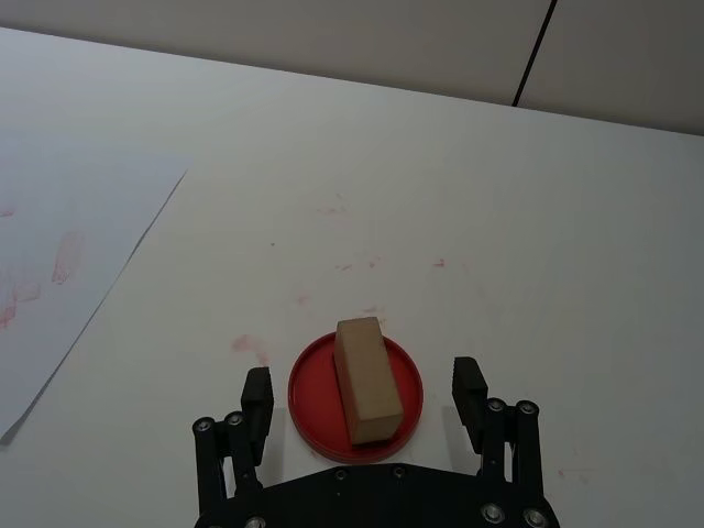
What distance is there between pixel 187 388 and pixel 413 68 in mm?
360

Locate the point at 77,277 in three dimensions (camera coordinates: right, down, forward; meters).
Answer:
(-0.168, 0.008, 0.260)

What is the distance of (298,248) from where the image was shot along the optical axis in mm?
288

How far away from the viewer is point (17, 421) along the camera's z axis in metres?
0.212

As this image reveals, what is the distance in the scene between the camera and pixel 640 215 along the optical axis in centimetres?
33.7

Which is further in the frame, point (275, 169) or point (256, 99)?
point (256, 99)

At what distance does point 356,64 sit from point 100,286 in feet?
1.032

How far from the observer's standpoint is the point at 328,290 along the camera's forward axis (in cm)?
27.0

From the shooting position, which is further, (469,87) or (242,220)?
(469,87)

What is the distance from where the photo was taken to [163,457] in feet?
0.665

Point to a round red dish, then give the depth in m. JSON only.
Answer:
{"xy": [315, 409], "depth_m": 0.212}

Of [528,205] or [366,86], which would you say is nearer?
[528,205]

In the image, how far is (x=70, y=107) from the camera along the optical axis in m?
0.345

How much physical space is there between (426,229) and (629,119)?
0.946ft

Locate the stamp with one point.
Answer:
(365,376)

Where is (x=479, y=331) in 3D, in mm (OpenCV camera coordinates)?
(75, 41, 261)

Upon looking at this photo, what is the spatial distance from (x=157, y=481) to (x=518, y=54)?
44.1cm

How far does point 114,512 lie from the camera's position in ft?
0.614

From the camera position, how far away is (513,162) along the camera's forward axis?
1.178 ft
